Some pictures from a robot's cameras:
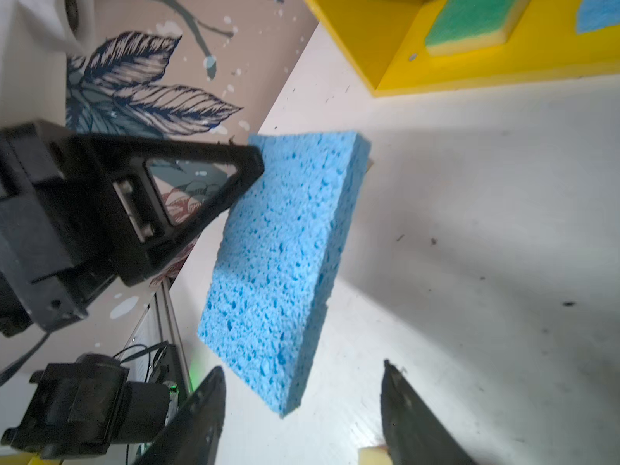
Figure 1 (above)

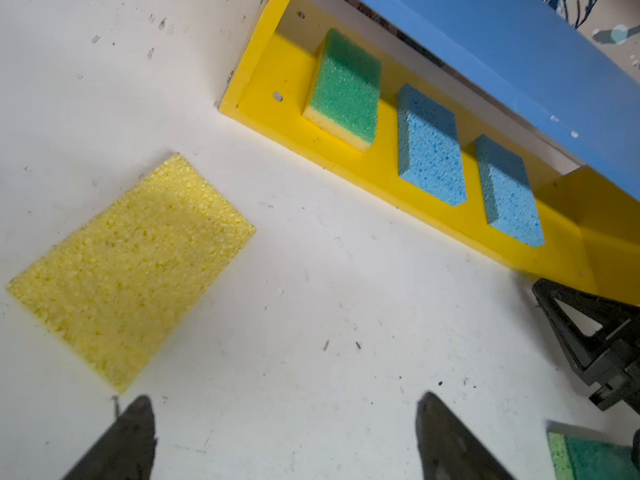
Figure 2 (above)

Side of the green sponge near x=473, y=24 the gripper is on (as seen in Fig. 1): left
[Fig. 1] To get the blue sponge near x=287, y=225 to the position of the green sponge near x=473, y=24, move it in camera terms 15 cm to the right, 16 cm up and 9 cm forward.
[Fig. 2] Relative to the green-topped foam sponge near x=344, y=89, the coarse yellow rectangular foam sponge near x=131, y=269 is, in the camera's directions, 14 cm to the left, 14 cm down and 14 cm back.
